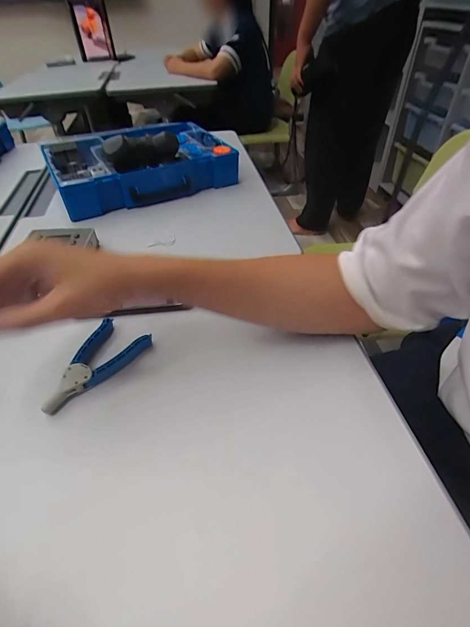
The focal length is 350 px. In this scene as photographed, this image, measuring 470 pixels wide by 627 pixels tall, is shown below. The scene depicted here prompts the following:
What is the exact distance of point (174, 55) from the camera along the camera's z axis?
5.456ft

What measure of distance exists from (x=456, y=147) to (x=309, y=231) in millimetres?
833

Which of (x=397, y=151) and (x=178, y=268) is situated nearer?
(x=178, y=268)

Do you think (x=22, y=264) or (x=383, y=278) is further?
(x=383, y=278)

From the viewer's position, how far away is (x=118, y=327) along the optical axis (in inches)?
17.31

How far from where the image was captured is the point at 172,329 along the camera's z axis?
1.433 ft

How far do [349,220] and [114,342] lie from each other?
1.648 metres

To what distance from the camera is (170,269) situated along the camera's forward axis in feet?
1.176

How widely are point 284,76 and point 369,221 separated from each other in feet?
2.852

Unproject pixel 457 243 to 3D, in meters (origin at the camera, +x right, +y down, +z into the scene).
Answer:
(0.178, -0.056, 0.279)

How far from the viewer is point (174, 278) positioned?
354 millimetres

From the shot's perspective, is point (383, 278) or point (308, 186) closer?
point (383, 278)

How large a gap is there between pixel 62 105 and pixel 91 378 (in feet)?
5.269

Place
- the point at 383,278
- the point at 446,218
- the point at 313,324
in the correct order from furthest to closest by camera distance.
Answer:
the point at 313,324, the point at 383,278, the point at 446,218

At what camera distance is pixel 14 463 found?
32.5 cm

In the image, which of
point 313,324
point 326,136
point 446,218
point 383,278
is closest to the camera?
point 446,218

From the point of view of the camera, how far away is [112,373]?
38.8 cm

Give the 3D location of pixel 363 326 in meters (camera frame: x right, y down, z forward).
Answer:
(0.153, 0.015, 0.415)

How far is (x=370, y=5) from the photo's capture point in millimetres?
1113

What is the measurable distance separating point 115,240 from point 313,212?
1.205 m

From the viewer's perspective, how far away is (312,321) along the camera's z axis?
1.353 ft

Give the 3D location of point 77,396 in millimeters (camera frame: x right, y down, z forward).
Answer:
(-167, 88, 369)

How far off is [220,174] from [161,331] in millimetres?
432
